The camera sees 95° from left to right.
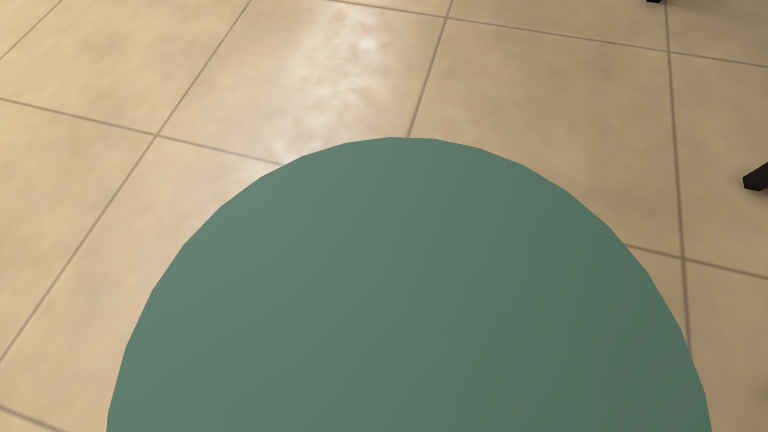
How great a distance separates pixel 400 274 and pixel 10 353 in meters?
0.682

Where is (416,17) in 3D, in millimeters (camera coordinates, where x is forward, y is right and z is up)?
(863, 79, 482)

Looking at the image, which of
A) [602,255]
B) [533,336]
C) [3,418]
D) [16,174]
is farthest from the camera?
[16,174]

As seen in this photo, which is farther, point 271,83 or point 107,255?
point 271,83

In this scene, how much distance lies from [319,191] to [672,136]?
73.4 cm

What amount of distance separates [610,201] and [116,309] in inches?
33.76

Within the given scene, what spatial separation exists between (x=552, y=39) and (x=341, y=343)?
0.857 metres

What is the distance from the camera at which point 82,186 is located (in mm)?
685

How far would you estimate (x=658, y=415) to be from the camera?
0.223m

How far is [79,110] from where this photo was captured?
2.531 ft

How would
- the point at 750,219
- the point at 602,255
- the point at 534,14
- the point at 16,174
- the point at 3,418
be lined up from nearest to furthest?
the point at 602,255
the point at 3,418
the point at 750,219
the point at 16,174
the point at 534,14

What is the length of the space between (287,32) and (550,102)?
0.625 meters

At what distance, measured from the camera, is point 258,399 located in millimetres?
235

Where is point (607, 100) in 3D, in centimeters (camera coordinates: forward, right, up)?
(73.0, 45.9, 23.7)

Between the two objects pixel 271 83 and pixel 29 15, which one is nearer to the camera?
pixel 271 83

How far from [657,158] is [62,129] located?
47.07 inches

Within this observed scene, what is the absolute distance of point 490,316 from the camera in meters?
0.252

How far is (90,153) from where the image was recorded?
2.360ft

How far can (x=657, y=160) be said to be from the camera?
0.663 meters

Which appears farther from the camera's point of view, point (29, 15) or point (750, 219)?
point (29, 15)

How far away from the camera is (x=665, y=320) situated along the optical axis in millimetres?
247

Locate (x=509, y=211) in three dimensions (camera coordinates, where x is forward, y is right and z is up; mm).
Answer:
(287, 102, 4)

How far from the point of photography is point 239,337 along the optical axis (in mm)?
252
